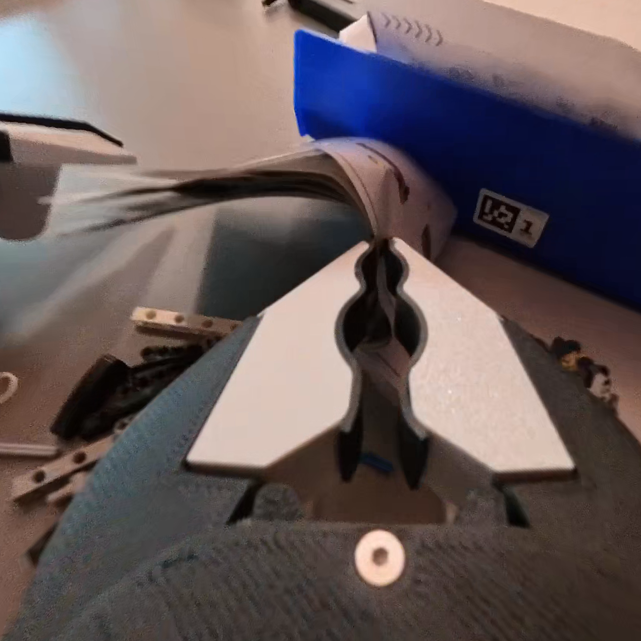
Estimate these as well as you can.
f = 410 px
Can you tell me which is farther away, the blue bin @ (605, 212) or point (139, 550)? -> My answer is the blue bin @ (605, 212).
What's the z-distance of the instruction booklet @ (360, 175) from the camera? Measure in centimeters. -> Close to 14.8 cm.
the depth at point (406, 235)? Measure in centimeters. -> Its depth is about 18.3 cm.
